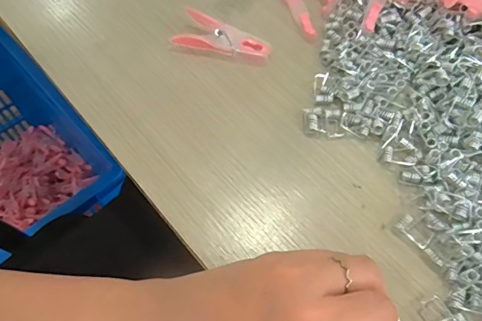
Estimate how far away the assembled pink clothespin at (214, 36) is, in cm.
35.5
